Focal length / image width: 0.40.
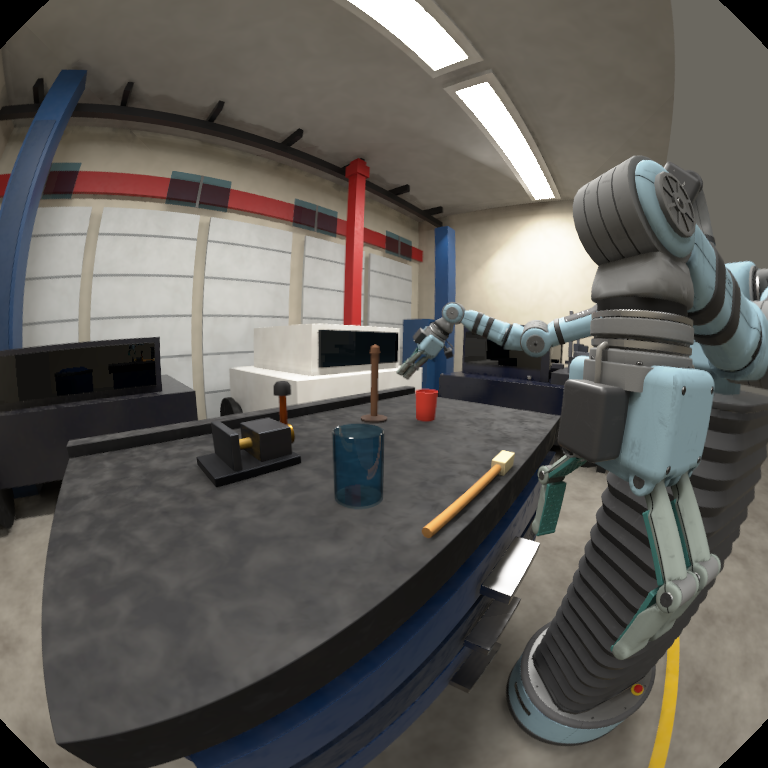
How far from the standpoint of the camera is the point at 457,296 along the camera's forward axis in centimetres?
636.4

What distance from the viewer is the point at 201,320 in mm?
3495

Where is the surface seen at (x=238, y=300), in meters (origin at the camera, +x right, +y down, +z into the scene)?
(-1.972, -1.132, 3.740)

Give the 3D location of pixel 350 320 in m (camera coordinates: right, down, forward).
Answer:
(-0.461, -0.874, 4.146)

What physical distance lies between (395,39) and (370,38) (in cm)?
24.4

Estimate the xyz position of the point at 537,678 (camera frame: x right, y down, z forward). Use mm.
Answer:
(454, 871, 523)

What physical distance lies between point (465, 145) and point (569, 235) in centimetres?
268.4

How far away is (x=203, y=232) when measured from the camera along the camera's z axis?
3274 millimetres

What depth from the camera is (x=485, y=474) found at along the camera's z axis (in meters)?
0.493

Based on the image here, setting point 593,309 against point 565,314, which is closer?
point 593,309

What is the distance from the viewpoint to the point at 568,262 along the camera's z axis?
4704 millimetres

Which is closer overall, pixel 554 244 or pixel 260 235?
pixel 260 235

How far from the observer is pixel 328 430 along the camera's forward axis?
0.800 metres

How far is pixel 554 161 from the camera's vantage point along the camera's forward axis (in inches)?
130.91

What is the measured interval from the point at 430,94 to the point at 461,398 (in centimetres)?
365.4

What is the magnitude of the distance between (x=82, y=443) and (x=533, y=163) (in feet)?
17.826

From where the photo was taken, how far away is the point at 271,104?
2.424m

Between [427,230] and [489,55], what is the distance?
5042 millimetres

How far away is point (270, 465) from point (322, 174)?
216.74 inches

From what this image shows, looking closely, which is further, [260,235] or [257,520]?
[260,235]

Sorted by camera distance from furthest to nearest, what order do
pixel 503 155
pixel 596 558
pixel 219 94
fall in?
pixel 503 155 → pixel 219 94 → pixel 596 558

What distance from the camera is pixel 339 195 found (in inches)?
192.76

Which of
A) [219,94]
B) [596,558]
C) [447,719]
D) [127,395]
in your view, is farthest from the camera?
[219,94]
